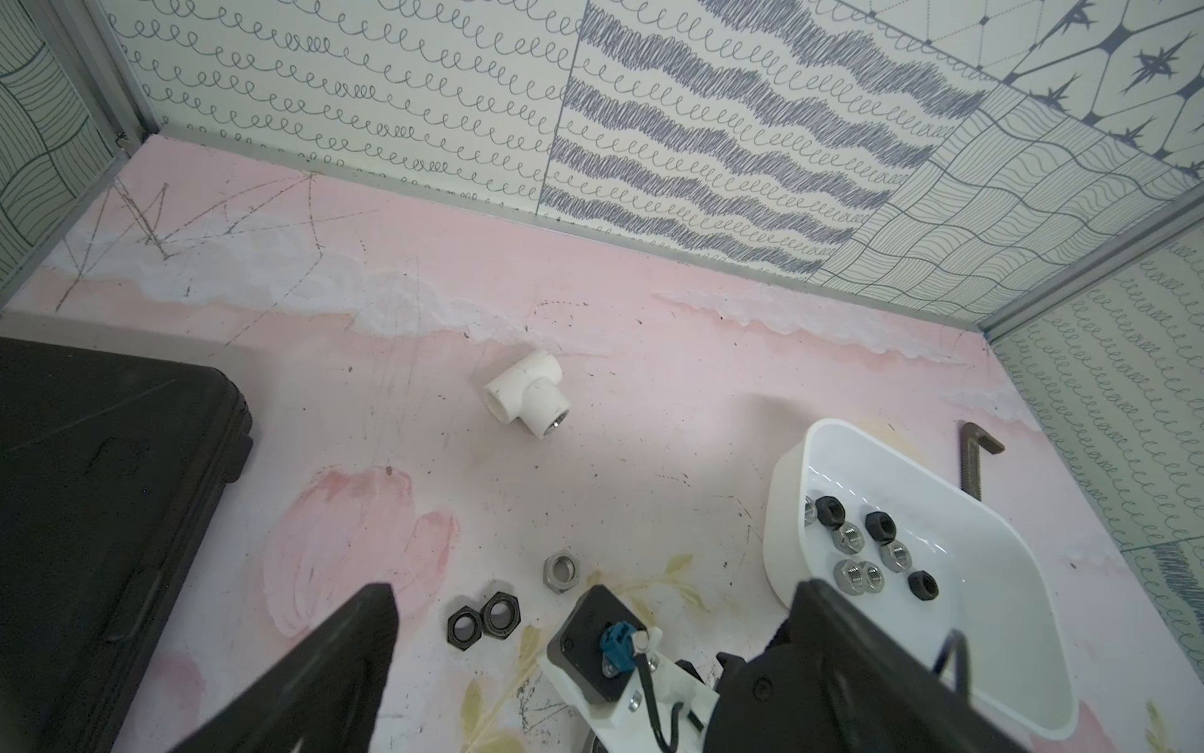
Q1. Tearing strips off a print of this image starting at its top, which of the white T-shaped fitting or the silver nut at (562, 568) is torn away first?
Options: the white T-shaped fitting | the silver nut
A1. the white T-shaped fitting

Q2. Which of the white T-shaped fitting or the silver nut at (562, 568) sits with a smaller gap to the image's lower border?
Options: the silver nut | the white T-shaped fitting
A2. the silver nut

